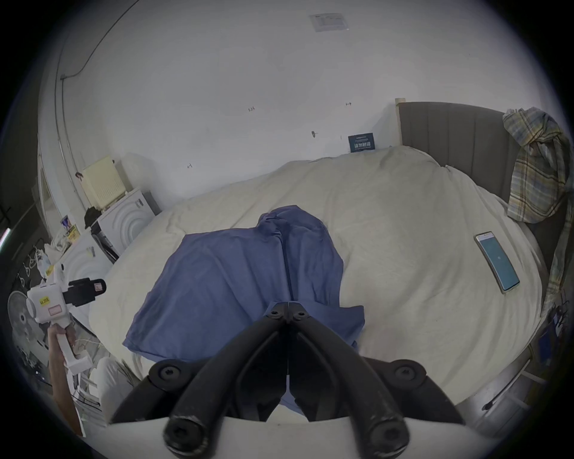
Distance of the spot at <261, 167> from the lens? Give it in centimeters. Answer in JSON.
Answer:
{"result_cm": 115.1}
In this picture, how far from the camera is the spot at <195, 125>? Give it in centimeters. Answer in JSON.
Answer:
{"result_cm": 97.9}
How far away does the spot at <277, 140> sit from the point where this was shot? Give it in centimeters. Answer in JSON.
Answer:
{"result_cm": 103.4}
